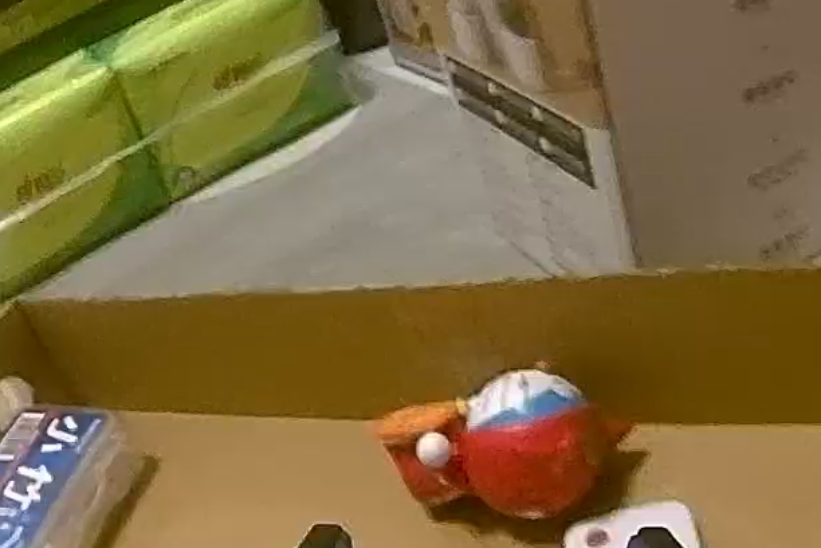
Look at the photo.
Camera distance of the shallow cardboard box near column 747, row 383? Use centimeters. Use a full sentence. The distance between the lens and the shallow cardboard box near column 747, row 383 is 31.2 cm.
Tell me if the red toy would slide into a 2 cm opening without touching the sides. no
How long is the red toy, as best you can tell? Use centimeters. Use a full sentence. From one end to the other, the red toy is roughly 6.6 cm.
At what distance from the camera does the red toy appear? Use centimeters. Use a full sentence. The distance from the camera to the red toy is 28.9 cm.
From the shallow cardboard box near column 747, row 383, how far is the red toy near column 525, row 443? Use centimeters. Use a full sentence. Measured in 3D, the distance from the shallow cardboard box near column 747, row 383 to the red toy near column 525, row 443 is 7.7 cm.
